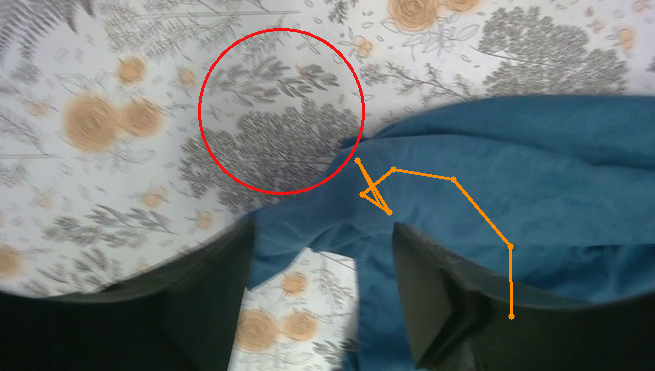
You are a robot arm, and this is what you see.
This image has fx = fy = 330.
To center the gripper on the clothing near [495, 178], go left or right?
Right

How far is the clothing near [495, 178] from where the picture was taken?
27.0 cm

